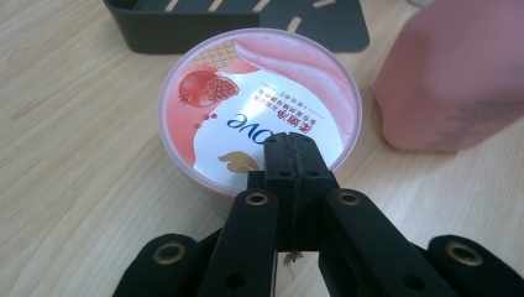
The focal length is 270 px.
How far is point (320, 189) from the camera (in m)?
0.08
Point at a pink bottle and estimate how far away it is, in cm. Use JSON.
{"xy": [457, 74], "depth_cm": 13.1}
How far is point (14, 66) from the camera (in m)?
0.23
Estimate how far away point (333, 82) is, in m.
0.12
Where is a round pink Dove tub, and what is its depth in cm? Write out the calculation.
Position in the image: (246, 92)
Edge pixels: (159, 131), (354, 81)
Size in pixels = √((354 − 159)² + (131 − 81)²) = 201 px
Real size ≈ 8.6 cm
Depth = focal length × real size ÷ size in pixels = 270 × 8.6 ÷ 201 = 11.6 cm
